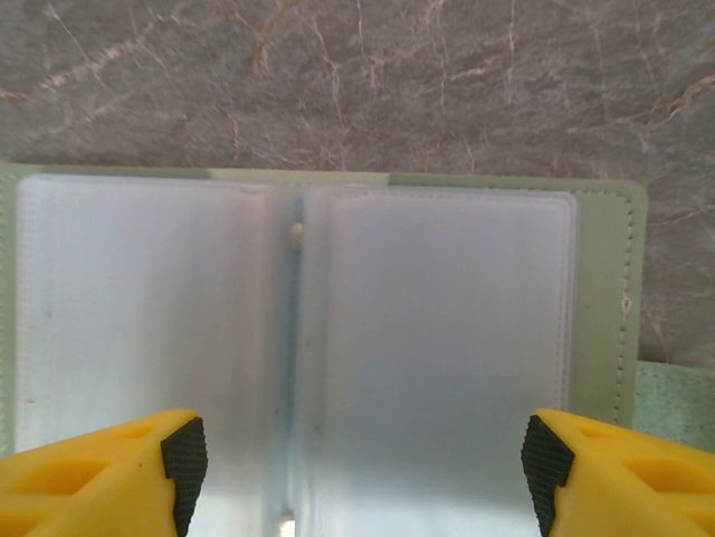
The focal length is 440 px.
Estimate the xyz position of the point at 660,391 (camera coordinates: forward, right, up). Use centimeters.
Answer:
(9.7, 6.7, -2.8)

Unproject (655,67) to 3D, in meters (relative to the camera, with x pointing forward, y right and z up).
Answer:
(0.100, 0.068, 0.046)

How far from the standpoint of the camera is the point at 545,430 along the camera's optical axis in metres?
0.083

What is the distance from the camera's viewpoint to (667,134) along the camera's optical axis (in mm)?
101

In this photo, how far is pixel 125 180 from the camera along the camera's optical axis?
10.5 centimetres

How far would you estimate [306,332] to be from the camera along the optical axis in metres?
0.108

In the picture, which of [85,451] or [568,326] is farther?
[568,326]

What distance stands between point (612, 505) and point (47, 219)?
0.129 meters

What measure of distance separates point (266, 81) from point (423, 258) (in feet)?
0.193

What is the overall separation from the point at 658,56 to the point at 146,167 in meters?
0.126

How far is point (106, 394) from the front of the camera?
107mm

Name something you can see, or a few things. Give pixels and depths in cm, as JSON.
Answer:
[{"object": "open card holder", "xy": [324, 336], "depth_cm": 10.5}]

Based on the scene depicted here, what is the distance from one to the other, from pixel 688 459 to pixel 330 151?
0.302ft

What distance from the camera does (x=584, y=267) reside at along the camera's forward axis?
3.83 inches

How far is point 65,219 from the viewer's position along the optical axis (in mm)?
105

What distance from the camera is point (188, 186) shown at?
4.06 inches

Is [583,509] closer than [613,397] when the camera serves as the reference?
Yes
